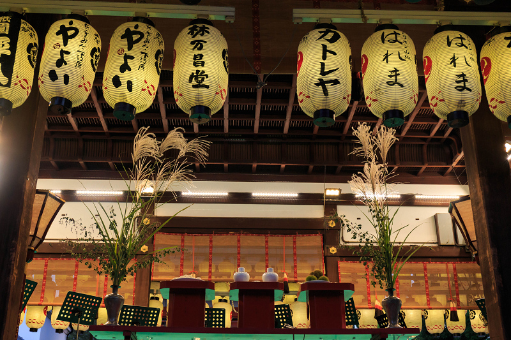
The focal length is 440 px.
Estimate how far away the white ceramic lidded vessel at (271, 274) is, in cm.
390.4
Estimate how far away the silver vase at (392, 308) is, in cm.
338.9
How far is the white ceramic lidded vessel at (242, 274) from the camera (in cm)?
376.4
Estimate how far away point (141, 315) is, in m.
4.17
